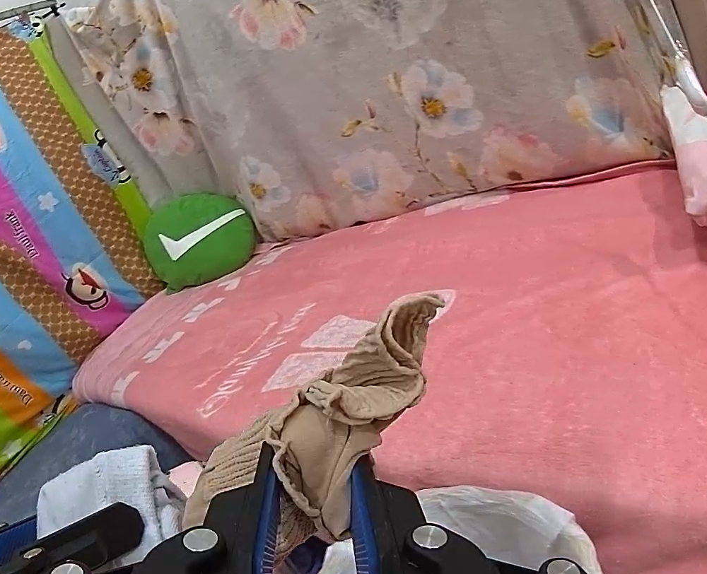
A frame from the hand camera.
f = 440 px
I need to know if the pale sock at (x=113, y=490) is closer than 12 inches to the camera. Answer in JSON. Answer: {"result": true}
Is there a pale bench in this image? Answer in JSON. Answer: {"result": false}
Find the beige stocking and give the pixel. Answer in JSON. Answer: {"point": [352, 406]}
